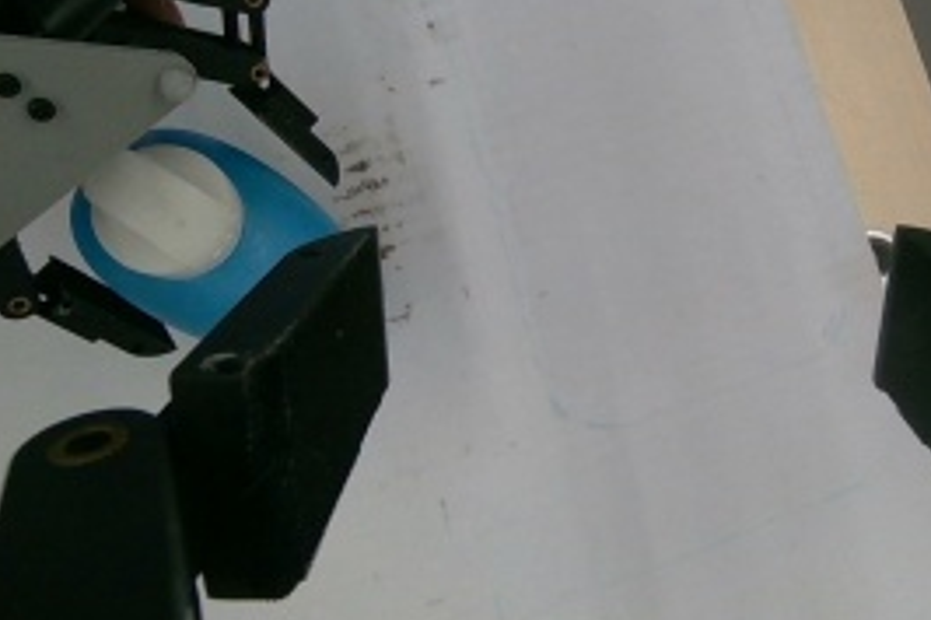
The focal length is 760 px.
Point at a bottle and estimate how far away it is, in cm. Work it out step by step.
Pixel: (281, 222)
Edge pixels: (109, 286), (263, 165)
Span in pixels = √((263 − 109)² + (286 − 165)²) = 196 px
Physical span ≈ 5.7 cm
Distance from the camera = focal length × physical span / span in pixels = 760 × 5.7 / 196 = 22.1 cm
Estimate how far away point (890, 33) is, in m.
0.486
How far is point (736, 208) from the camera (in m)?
0.424
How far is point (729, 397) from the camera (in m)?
0.404
